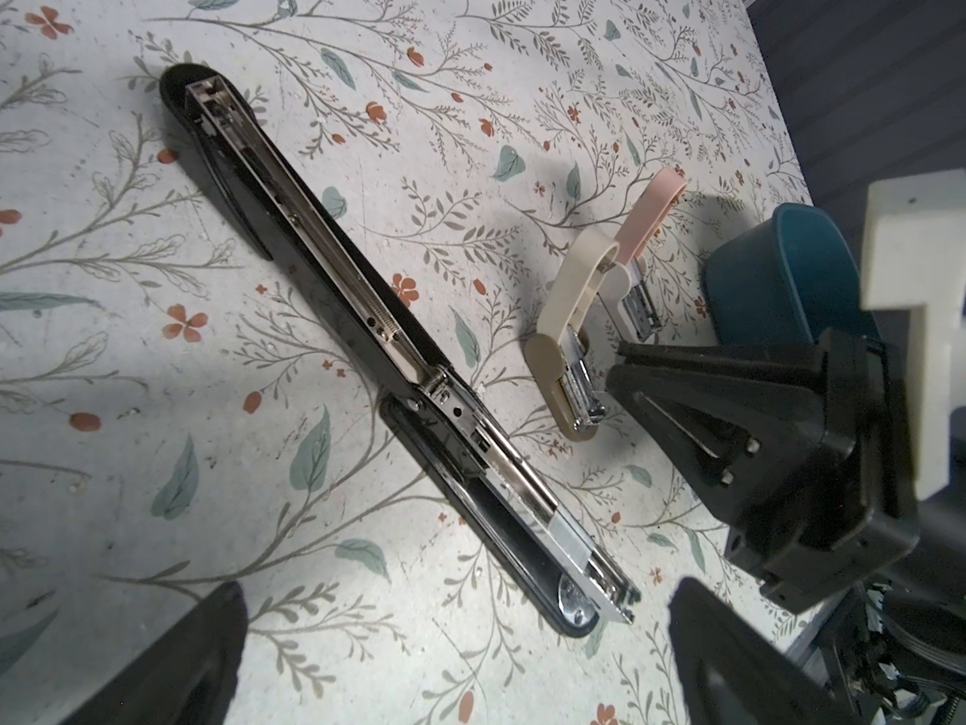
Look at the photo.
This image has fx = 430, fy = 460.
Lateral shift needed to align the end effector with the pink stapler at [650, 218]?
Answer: 11.6 centimetres to the right
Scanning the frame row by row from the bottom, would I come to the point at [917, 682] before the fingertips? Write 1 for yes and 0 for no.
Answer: 1
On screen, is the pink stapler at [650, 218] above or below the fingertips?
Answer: above
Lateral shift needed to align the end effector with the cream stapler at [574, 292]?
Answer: 5.8 centimetres to the right
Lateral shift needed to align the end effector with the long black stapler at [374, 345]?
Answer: 3.1 centimetres to the left
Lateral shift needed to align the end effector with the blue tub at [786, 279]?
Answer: 24.0 centimetres to the right
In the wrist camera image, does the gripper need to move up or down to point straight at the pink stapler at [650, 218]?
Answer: up
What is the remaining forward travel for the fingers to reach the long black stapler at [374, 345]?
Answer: 9.6 centimetres
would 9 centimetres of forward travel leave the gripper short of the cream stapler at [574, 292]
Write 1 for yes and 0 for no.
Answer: 1
